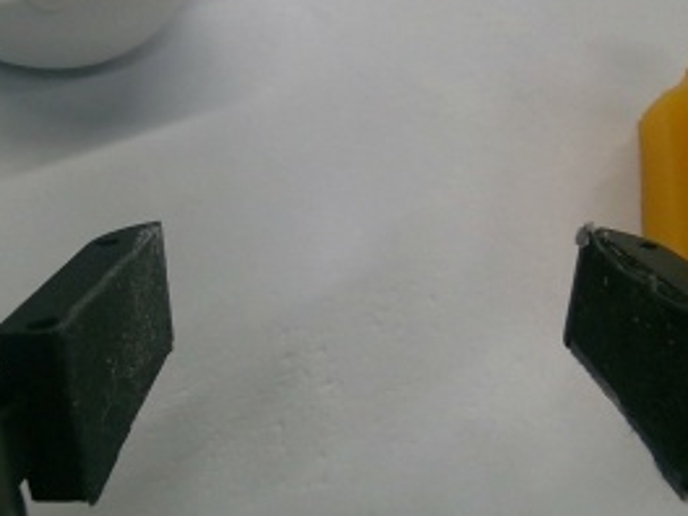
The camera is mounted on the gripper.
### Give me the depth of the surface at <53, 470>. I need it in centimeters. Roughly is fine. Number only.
7

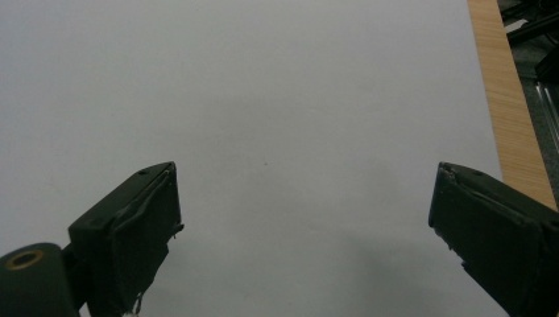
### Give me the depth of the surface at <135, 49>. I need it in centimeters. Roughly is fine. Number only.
19

